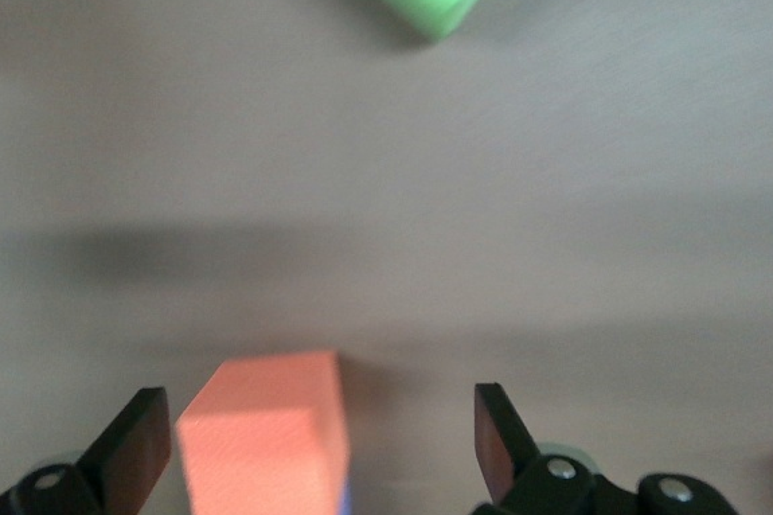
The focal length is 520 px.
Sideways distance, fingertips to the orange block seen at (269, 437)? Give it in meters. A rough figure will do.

left by 0.02

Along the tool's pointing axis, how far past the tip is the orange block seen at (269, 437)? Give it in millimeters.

34

